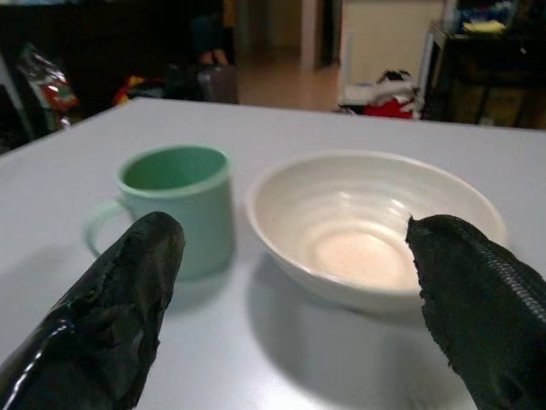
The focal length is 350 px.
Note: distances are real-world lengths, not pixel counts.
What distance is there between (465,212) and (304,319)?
0.142 metres

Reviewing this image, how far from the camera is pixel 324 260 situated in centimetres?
27.8

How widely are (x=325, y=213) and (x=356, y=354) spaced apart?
12.1 centimetres

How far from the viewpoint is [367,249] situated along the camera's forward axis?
0.934 ft

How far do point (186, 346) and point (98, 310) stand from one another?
18.7 centimetres

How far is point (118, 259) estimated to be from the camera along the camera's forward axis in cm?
7.0

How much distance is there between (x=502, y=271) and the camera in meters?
0.067

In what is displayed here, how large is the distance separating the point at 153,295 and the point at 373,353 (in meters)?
0.187

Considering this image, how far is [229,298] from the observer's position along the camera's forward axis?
0.261 metres

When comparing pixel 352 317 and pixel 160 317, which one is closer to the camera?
pixel 160 317

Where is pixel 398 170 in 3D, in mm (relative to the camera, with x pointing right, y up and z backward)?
(110, 28, -298)

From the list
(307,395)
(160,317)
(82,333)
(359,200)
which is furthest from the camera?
(359,200)

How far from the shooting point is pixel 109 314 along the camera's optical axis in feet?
0.203

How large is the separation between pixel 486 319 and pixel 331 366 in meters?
0.167

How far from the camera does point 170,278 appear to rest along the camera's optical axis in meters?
0.090

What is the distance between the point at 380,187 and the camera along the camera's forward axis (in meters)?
0.304

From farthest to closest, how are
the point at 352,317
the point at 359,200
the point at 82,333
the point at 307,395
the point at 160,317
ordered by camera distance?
the point at 359,200 > the point at 352,317 > the point at 307,395 > the point at 160,317 > the point at 82,333

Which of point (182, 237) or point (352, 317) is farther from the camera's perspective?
point (352, 317)

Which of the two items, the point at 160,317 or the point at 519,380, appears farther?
the point at 160,317

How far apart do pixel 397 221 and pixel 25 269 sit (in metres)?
0.321

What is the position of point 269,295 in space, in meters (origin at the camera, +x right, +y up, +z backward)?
(-0.002, -0.071, -0.263)

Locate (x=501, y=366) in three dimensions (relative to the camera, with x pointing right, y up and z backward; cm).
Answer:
(4.4, -3.1, -6.5)

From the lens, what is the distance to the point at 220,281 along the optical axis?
0.276 m
